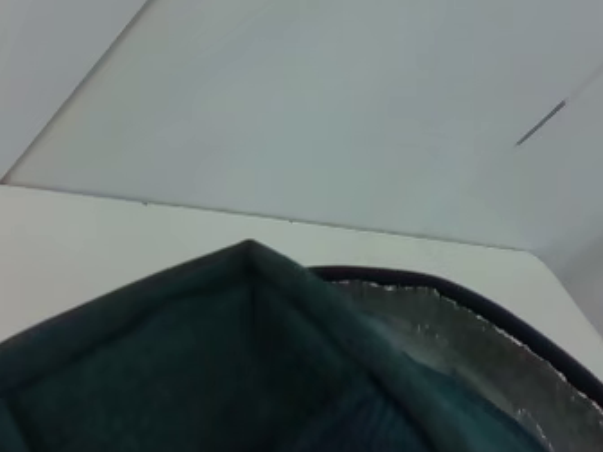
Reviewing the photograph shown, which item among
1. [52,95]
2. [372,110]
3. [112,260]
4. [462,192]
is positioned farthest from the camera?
[462,192]

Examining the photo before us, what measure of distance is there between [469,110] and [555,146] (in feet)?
0.425

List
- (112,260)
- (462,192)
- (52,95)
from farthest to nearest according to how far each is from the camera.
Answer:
(462,192) > (112,260) > (52,95)

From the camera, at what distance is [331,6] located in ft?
1.682

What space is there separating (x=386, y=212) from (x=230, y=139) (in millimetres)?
195

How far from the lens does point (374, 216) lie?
73.2 centimetres

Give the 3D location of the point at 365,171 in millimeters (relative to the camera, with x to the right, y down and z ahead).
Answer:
(39, -34, 669)

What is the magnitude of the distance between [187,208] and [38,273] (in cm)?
13.6

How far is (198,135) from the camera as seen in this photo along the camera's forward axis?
552 millimetres

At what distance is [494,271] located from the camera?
0.863m

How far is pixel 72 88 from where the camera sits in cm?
47.6

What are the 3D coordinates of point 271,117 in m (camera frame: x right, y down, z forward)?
(-0.015, -0.057, 0.568)

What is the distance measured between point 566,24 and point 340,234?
19.6 cm

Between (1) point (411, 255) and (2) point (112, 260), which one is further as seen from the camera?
(1) point (411, 255)

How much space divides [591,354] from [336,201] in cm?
31.1

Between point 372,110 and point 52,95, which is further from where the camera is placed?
point 372,110

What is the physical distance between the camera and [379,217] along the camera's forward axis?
73.8 centimetres

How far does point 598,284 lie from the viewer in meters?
1.100

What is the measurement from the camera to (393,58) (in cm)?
57.6

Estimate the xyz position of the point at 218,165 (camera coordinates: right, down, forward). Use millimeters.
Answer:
(-45, -32, 586)

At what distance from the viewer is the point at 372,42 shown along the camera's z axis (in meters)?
0.554

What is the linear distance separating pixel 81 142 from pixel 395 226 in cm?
30.5

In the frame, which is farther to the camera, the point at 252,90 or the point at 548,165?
the point at 548,165
